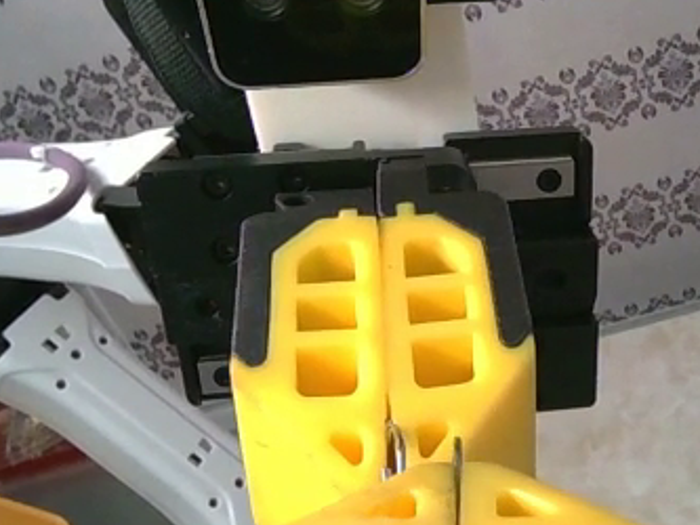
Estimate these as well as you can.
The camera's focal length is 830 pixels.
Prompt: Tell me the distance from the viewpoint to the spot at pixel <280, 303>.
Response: 14 cm

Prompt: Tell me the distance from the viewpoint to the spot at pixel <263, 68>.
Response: 17 cm

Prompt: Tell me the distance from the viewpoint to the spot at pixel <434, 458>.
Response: 12 cm

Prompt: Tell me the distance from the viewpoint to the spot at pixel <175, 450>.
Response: 50 cm

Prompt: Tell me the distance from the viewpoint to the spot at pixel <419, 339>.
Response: 14 cm

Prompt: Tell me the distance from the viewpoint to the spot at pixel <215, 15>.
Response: 16 cm

